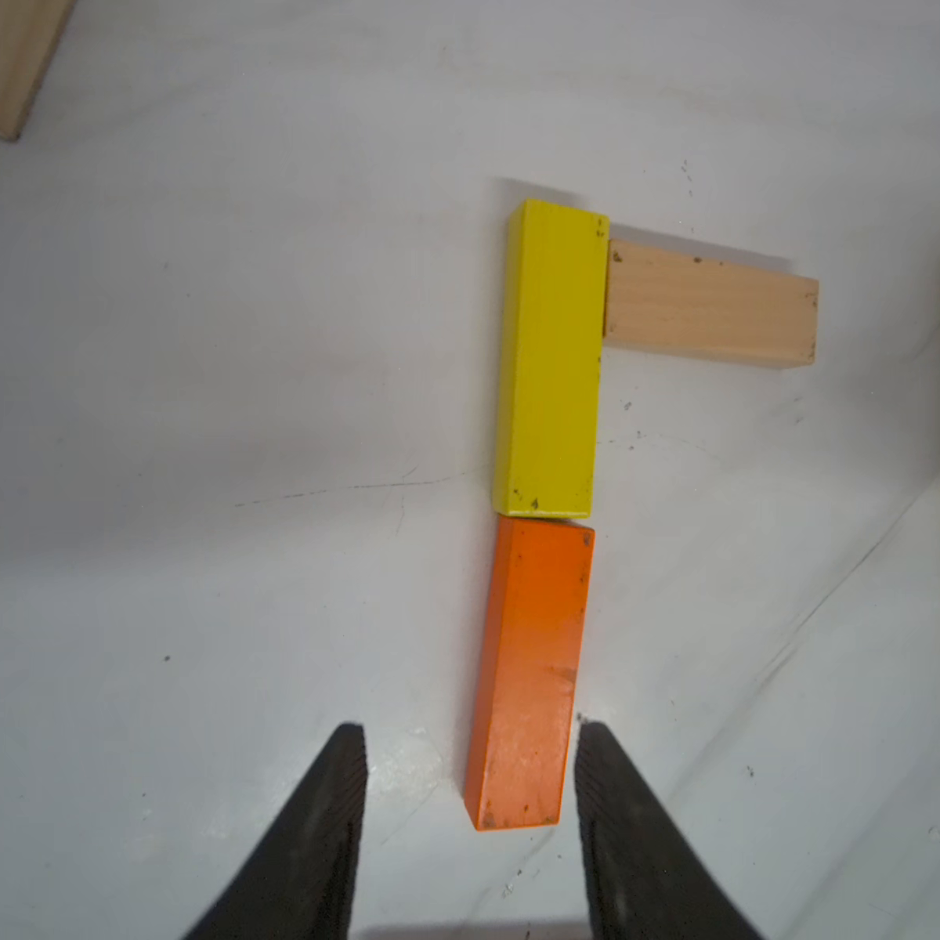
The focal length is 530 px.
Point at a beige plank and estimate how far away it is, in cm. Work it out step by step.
Position in the image: (707, 306)
Endpoints: (703, 358), (718, 262)
Apparent size = sqrt((718 - 703)^2 + (358 - 262)^2) = 97 px
Physical size: about 3.1 cm
Distance = focal length * physical size / apparent size = 530 * 3.1 / 97 = 16.9 cm
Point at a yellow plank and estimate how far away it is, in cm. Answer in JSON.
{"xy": [549, 359], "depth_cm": 15.8}
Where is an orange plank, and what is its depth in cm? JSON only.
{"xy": [531, 677], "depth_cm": 16.1}
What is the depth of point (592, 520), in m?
0.182
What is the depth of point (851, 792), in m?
0.225
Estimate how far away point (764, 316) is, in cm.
18.4
